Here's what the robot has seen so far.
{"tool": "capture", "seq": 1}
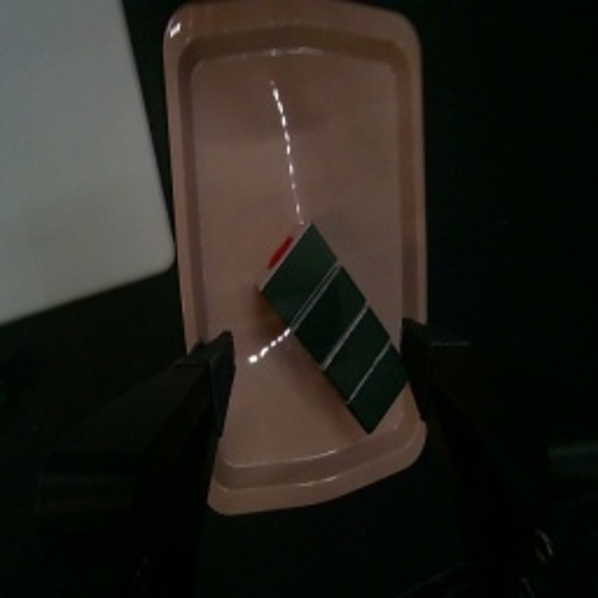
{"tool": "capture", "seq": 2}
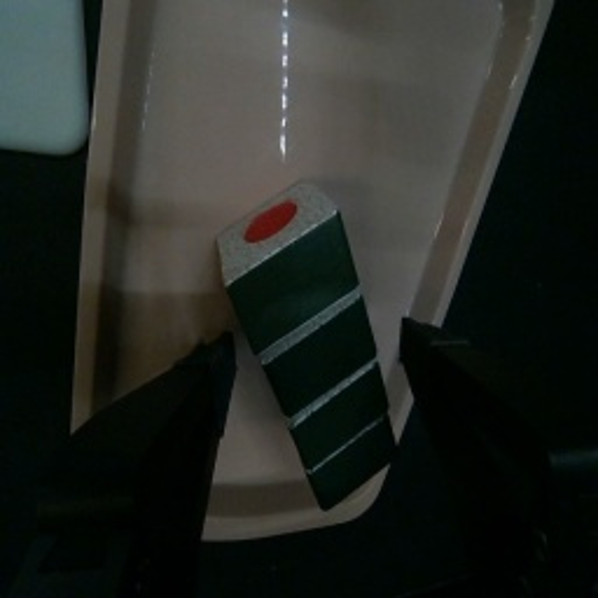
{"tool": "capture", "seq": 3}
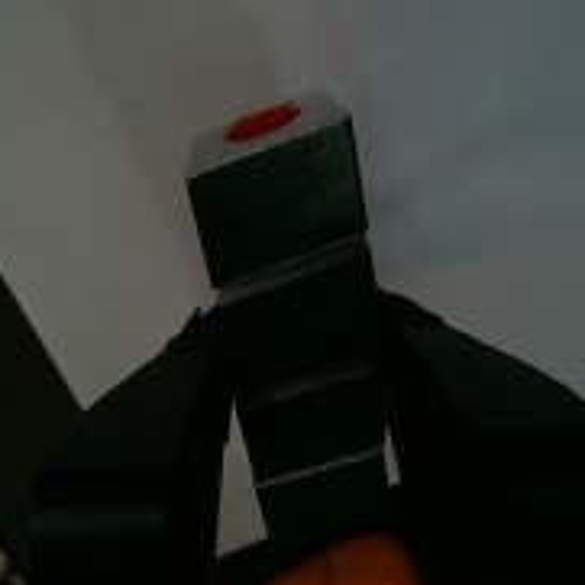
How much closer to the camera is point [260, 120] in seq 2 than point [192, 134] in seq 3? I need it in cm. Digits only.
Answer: 8.0
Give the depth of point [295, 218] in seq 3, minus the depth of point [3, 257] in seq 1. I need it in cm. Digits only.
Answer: -8.0
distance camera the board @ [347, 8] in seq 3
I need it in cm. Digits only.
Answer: 18.5
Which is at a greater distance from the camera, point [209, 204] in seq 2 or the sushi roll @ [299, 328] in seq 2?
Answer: point [209, 204] in seq 2
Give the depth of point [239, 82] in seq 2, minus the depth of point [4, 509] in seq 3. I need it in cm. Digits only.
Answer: -17.0
